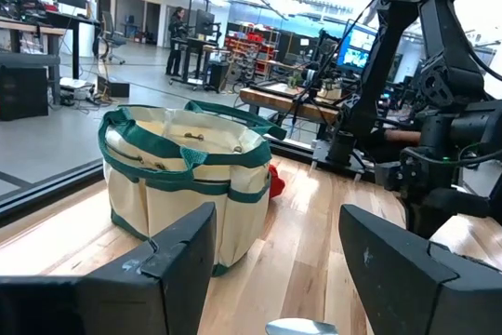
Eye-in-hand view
Prompt: Horizontally speaking, is the bag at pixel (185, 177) right of the tool tip? (yes/no)
Response: no

Prompt: how far do I still have to push forward to be even with the bag
Response: approximately 16.4 cm

